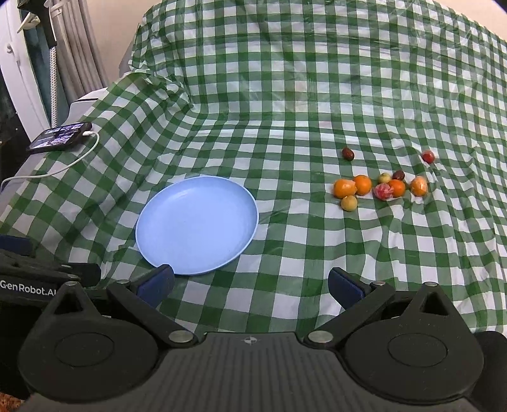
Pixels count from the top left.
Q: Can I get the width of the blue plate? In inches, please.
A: About 7.9 inches.
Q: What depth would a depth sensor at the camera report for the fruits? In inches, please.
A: Close to 15.2 inches.
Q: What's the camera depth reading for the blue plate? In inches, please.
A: Its depth is about 15.1 inches.
